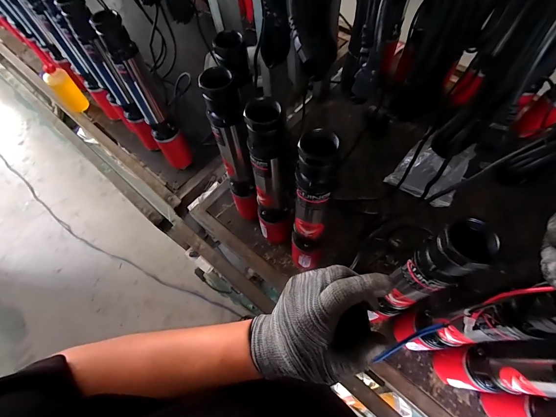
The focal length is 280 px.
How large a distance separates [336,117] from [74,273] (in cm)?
161.3

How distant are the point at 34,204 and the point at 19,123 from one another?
790 mm

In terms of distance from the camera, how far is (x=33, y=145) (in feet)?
6.611

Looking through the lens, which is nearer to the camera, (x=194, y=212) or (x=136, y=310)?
(x=194, y=212)

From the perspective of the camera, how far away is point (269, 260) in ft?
2.488

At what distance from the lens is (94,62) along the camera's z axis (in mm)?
694

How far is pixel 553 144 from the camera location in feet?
1.149

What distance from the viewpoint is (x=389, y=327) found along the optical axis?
0.647 metres

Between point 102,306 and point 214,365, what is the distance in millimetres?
1454

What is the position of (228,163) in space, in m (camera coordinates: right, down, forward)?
(-0.106, -0.096, 0.593)

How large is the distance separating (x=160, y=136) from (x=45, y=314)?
1329 mm

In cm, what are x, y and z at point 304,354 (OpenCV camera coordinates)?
(2.5, 13.6, 26.1)

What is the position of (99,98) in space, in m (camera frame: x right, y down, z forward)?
(-0.620, -0.381, 0.966)

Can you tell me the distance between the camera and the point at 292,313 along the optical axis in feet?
0.873

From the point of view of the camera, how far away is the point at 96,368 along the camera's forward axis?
305 mm

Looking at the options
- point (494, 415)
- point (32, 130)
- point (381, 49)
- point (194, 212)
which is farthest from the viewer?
point (32, 130)

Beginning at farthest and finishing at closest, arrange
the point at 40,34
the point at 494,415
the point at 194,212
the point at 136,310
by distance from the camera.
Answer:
the point at 136,310 > the point at 40,34 > the point at 194,212 > the point at 494,415

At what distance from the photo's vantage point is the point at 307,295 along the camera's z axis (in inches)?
10.50

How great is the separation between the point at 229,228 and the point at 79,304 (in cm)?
118.1

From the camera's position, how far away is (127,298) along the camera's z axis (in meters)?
1.471

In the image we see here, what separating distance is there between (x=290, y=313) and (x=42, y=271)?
1.899 meters

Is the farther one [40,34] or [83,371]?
[40,34]

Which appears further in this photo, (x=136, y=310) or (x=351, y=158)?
(x=136, y=310)
